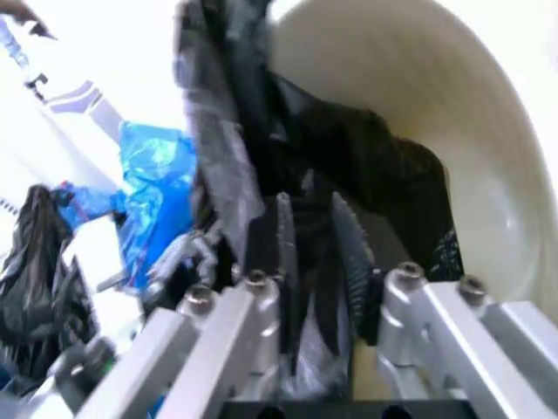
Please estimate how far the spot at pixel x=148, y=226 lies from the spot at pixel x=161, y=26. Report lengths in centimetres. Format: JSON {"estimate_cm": 30.7}
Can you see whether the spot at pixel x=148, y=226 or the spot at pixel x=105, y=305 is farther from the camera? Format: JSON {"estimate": "spot at pixel x=148, y=226"}
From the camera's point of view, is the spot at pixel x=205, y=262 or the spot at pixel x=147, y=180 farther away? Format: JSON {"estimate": "spot at pixel x=147, y=180"}
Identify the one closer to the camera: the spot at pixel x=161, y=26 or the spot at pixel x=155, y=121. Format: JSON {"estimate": "spot at pixel x=161, y=26"}
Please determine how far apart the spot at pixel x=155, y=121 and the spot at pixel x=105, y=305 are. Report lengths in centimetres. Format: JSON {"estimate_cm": 50.1}
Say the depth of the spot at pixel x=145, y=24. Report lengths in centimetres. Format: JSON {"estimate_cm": 49.3}
